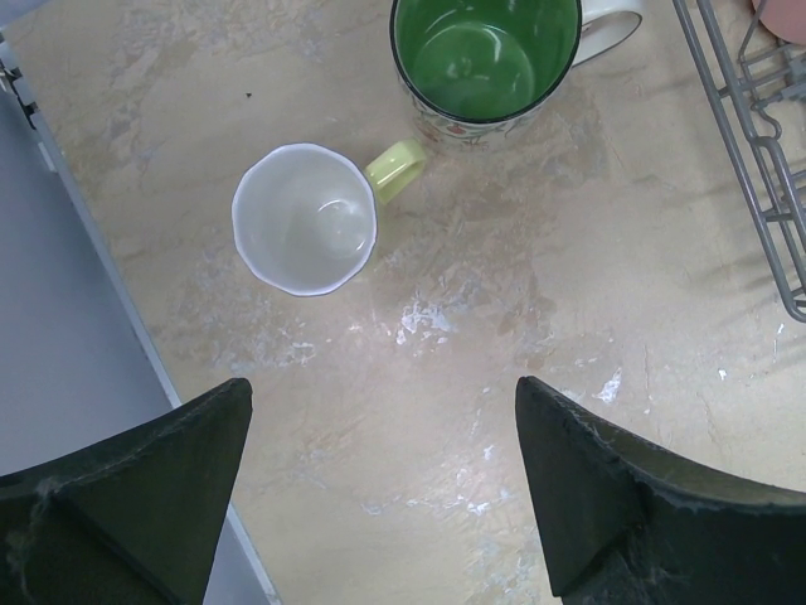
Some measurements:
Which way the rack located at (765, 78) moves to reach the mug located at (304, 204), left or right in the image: left.
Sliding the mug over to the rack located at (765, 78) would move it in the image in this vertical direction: up.
